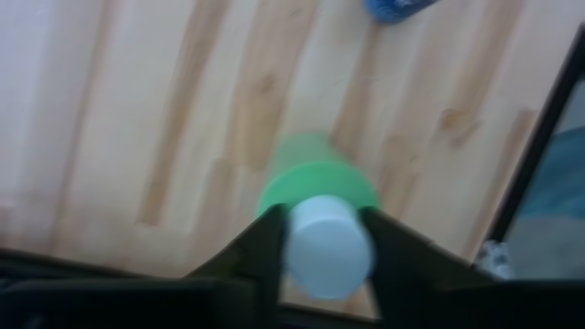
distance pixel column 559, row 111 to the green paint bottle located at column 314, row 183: 11.9 inches
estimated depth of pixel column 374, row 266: 3.5 inches
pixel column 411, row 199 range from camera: 10.7 inches
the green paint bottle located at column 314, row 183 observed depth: 4.3 inches
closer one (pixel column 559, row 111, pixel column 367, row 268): pixel column 367, row 268
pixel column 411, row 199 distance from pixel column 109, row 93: 10.4 inches
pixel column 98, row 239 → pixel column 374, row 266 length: 9.2 inches
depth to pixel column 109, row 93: 8.5 inches
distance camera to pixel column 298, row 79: 9.2 inches
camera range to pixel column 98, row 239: 9.2 inches
